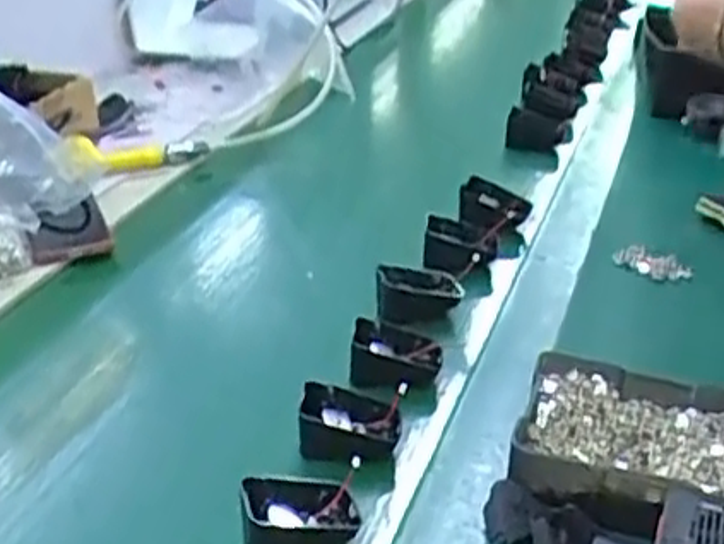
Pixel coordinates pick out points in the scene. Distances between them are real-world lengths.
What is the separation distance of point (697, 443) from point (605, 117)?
2.612 ft

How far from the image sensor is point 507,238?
3.068 ft

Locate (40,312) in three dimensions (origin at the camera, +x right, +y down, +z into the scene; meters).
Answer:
(-0.288, 0.036, 0.866)

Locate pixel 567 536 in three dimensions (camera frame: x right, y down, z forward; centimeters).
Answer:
(11.6, 14.9, 55.7)

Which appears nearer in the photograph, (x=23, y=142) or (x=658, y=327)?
(x=23, y=142)

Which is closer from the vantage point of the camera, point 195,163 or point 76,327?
point 76,327

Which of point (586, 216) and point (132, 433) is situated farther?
point (586, 216)

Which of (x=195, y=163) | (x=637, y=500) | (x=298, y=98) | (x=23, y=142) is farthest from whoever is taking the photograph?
(x=298, y=98)

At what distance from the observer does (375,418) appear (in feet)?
2.18

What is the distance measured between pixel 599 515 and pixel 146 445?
1.051ft

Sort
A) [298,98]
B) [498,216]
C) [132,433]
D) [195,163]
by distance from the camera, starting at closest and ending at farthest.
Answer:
[132,433]
[498,216]
[195,163]
[298,98]

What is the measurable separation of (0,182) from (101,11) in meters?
0.72

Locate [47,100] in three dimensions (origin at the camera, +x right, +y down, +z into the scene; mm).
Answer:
(-364, -199, 1124)

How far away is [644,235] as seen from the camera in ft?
3.79

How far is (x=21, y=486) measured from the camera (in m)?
0.63

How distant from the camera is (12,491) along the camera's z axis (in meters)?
0.62

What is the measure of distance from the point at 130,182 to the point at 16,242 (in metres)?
0.26

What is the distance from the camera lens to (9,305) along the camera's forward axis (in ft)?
2.83

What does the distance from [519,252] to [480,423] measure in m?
0.32

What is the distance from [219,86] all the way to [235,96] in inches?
1.04

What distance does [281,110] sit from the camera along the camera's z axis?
143.9 centimetres

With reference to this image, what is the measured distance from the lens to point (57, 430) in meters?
0.70

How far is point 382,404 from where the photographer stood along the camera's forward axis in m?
0.67
